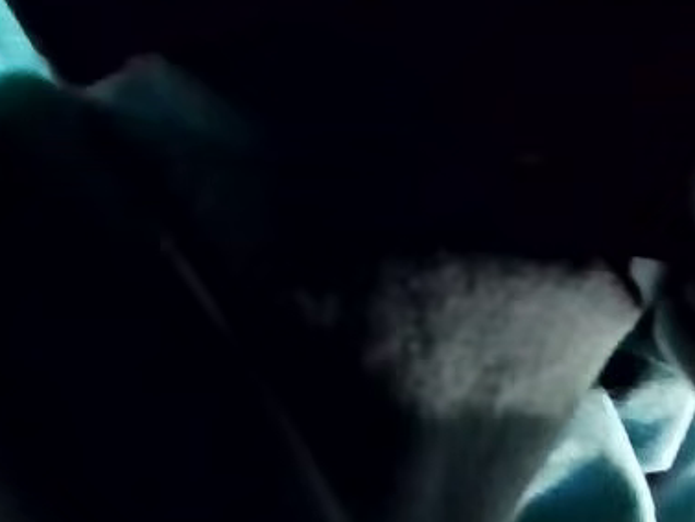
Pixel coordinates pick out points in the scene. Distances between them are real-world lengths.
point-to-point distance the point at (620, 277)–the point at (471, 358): 0.8 inches.
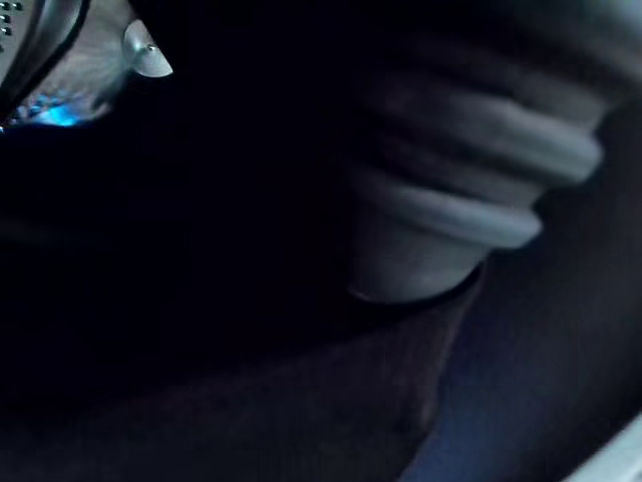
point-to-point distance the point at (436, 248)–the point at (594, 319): 5.8 inches.
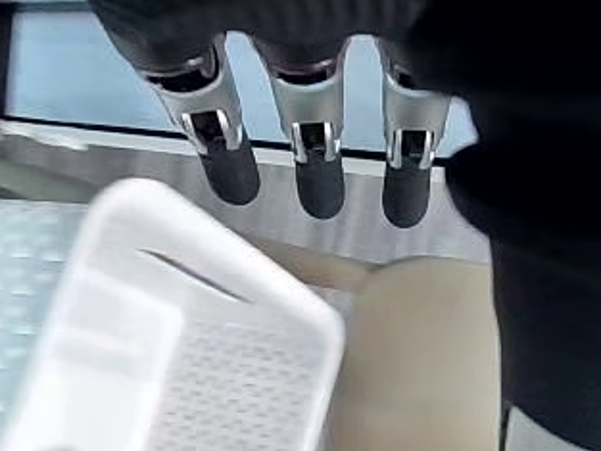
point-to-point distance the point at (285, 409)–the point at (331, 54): 14.7 inches.
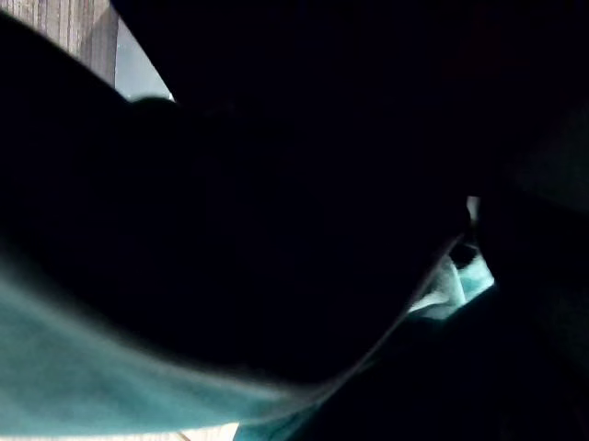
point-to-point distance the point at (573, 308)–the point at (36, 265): 4.1 inches.
